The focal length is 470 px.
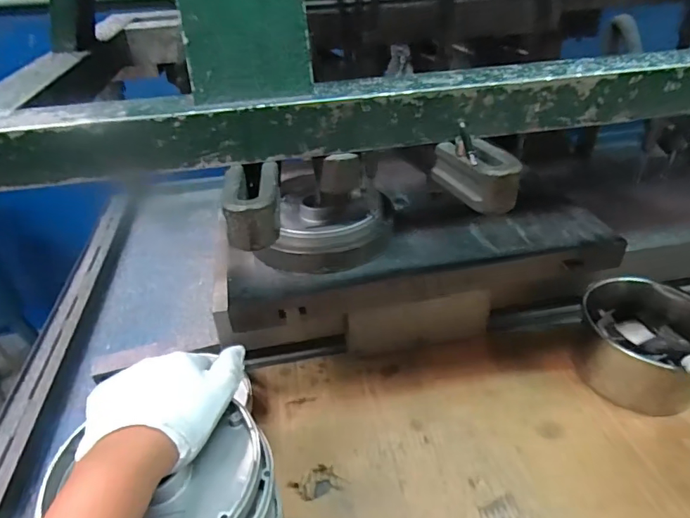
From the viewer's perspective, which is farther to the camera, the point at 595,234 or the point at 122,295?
the point at 122,295

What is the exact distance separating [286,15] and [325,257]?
0.245 meters

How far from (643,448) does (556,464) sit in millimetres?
99

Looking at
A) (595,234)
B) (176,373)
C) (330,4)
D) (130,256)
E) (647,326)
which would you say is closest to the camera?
(176,373)

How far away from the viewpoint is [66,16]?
16.58 inches

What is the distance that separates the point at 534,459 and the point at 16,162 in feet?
1.690

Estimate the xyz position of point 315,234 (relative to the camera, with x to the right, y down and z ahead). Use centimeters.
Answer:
(-3.0, -2.4, 46.9)

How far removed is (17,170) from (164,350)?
1.879ft

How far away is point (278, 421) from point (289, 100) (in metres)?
0.375

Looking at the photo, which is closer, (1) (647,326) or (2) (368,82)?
(2) (368,82)

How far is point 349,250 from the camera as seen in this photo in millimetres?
476

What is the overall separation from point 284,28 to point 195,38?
0.166 feet

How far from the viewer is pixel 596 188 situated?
74.7cm

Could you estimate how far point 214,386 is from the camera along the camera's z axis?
0.343m

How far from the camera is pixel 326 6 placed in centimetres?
46.2

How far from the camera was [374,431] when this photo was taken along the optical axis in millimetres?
518

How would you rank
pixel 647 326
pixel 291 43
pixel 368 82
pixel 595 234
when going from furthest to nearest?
pixel 647 326
pixel 595 234
pixel 368 82
pixel 291 43

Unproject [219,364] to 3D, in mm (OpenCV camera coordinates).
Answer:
(-99, 84, 371)

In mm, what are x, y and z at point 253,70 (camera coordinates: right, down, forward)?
(-53, -110, 273)

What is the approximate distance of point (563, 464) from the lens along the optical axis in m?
0.482

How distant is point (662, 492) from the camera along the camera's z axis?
455mm

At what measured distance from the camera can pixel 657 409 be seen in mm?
513

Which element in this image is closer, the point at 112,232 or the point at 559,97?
the point at 559,97
